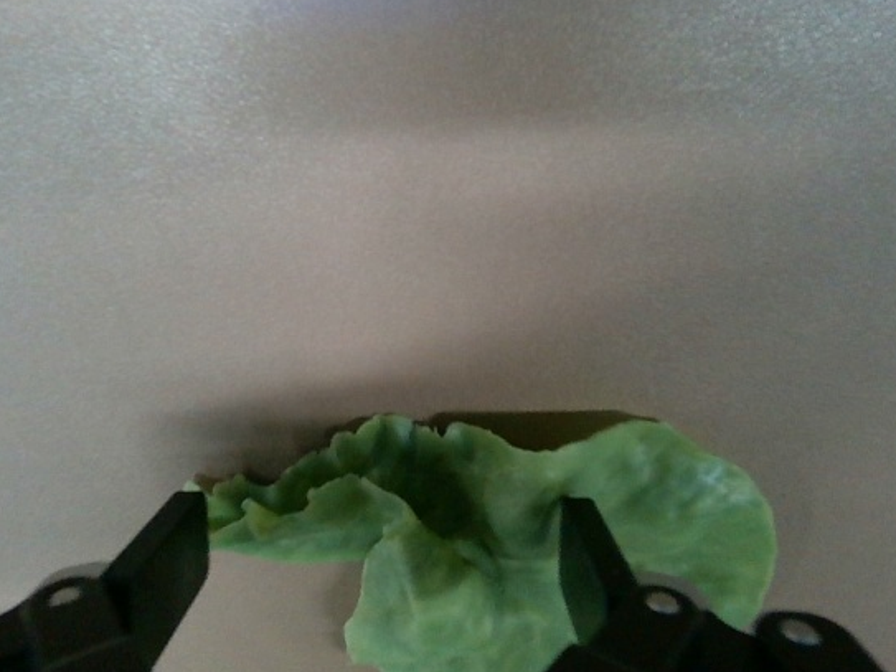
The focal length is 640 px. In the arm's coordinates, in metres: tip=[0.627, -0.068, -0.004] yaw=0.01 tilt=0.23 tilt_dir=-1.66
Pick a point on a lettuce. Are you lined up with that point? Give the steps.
Lettuce: at (471, 539)
Where the gripper would land: (384, 531)
Gap right in the image: about 0.021 m
Gap up in the image: about 0.007 m
Image right, in the arm's axes = (cos(yaw), sin(yaw)) = (cos(0.01), sin(0.01)) = (1.000, 0.010)
Image up, in the arm's axes = (-sin(yaw), cos(yaw)) = (-0.010, 1.000)
Move = gap right * image right + gap up * image up = 0.021 * (1.000, 0.010) + 0.007 * (-0.010, 1.000) = (0.021, 0.007) m
Target = tip + move = (0.627, -0.068) + (0.021, 0.007) = (0.648, -0.061) m
Distance to move = sqrt(0.021^2 + 0.007^2) = 0.022 m
Lined up (within 0.02 m)? 0.022 >= 0.02, so no
